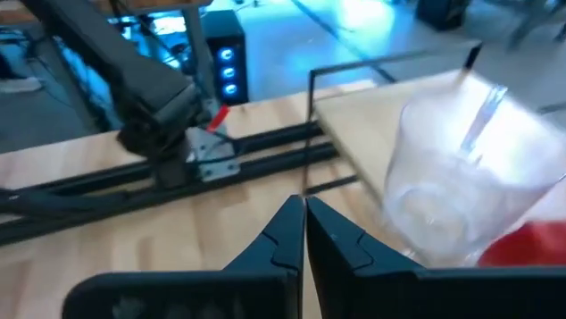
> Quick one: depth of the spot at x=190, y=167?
Looks like 15 inches.
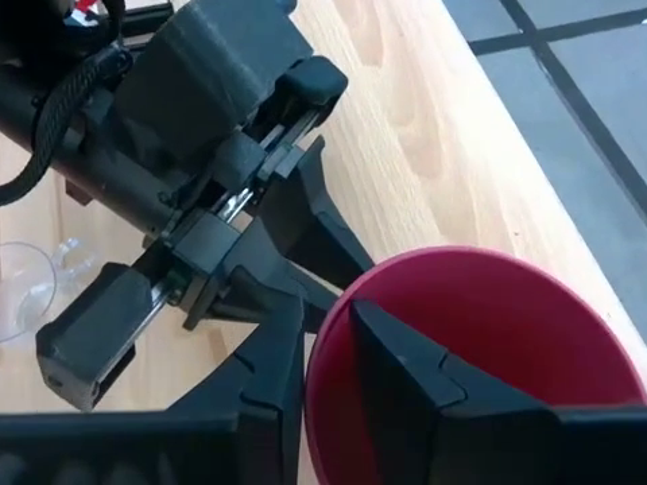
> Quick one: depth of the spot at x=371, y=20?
Looks like 12 inches.
